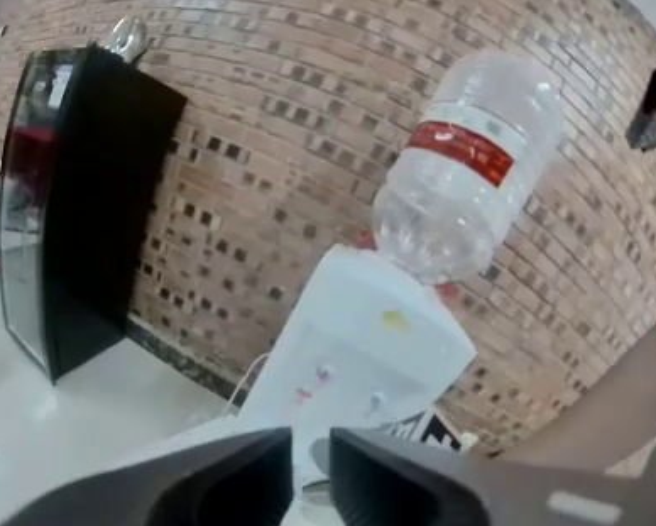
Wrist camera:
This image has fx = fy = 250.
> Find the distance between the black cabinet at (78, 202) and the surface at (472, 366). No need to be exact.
The direct distance between the black cabinet at (78, 202) and the surface at (472, 366) works out to 134 centimeters.
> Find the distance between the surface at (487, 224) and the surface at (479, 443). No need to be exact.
The direct distance between the surface at (487, 224) and the surface at (479, 443) works out to 105 centimeters.
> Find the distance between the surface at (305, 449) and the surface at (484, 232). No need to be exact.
The direct distance between the surface at (305, 449) and the surface at (484, 232) works out to 56 centimeters.
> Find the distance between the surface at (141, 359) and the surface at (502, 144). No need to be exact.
The direct distance between the surface at (141, 359) and the surface at (502, 144) works out to 133 centimeters.
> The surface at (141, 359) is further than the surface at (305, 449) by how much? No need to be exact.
The depth of the surface at (141, 359) minus the depth of the surface at (305, 449) comes out to 42 centimeters.
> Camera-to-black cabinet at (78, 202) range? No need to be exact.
The black cabinet at (78, 202) has a depth from the camera of 52 centimeters.
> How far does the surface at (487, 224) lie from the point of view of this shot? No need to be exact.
Along the camera's viewing axis, the surface at (487, 224) is 40 centimeters out.
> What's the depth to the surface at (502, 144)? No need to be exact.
By my estimate, the surface at (502, 144) is 35 centimeters from the camera.
